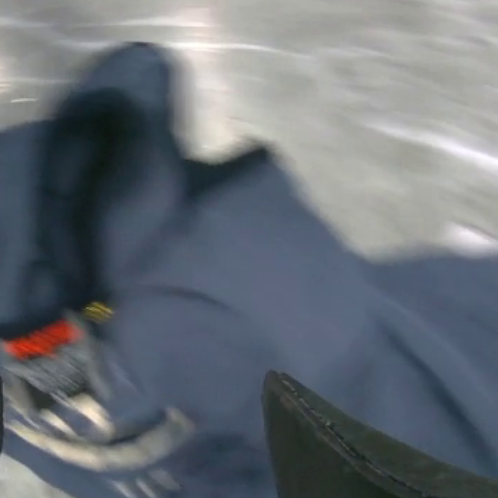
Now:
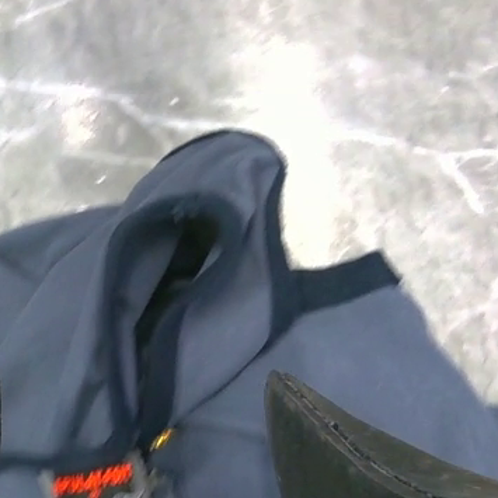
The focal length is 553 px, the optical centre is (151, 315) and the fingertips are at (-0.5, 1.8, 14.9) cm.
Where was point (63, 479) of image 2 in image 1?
[16, 342]
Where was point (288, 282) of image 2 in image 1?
[189, 171]
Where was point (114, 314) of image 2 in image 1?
[44, 204]
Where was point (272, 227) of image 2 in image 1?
[172, 125]
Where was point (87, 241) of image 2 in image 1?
[15, 154]
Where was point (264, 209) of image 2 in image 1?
[163, 108]
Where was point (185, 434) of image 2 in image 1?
[117, 299]
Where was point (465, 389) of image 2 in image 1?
[347, 254]
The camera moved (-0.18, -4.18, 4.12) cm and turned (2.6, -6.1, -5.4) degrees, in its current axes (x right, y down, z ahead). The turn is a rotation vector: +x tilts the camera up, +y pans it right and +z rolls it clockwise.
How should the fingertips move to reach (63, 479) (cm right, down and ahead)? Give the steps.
Same point in image 1: (16, 342)
Lens distortion: small
With the camera's turn undone = (16, 342) rotated by (-2.6, 6.1, 5.4) degrees = (74, 357)
Disparity in y = 357 - 479 = -122 px
Pixels from centre = 357 - 315 = 42 px
Depth = (focal length * move down - pixels from centre * move ahead) / disparity = (553 * (-4.18) - 42 * 4.12) / (-122) = (-2311.54 - 173.04) / (-122) = -2484.58 / (-122) = 20.4 cm
Right of the camera = (x - centre x) * depth / focal length = (63 - 151) * 20.4 / 553 = -3.2 cm
Down from the camera = (y - centre y) * depth / focal length = (479 - 315) * 20.4 / 553 = 6.0 cm
From the fingertips = (right, down, depth) - fingertips = (-3.2, 6.0, 20.4) - (-0.5, 1.8, 14.9) = (-2.7, 4.2, 5.5) cm
Would the fingertips close on that exact spot? no
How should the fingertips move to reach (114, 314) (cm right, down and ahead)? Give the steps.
Same point in image 1: (44, 204)
Lens distortion: small
With the camera's turn undone = (44, 204) rotated by (-2.6, 6.1, 5.4) degrees = (114, 225)
Disparity in y = 225 - 314 = -89 px
Pixels from centre = 225 - 315 = -90 px
Depth = (focal length * move down - pixels from centre * move ahead) / disparity = (553 * (-4.18) - (-90) * 4.12) / (-89) = (-2311.54 - (-370.8)) / (-89) = -1940.74 / (-89) = 21.8 cm
Right of the camera = (x - centre x) * depth / focal length = (114 - 151) * 21.8 / 553 = -1.5 cm
Down from the camera = (y - centre y) * depth / focal length = (314 - 315) * 21.8 / 553 = 0.0 cm
From the fingertips = (right, down, depth) - fingertips = (-1.5, 0.0, 21.8) - (-0.5, 1.8, 14.9) = (-1.0, -1.8, 6.9) cm
Would the fingertips close on that exact spot? no
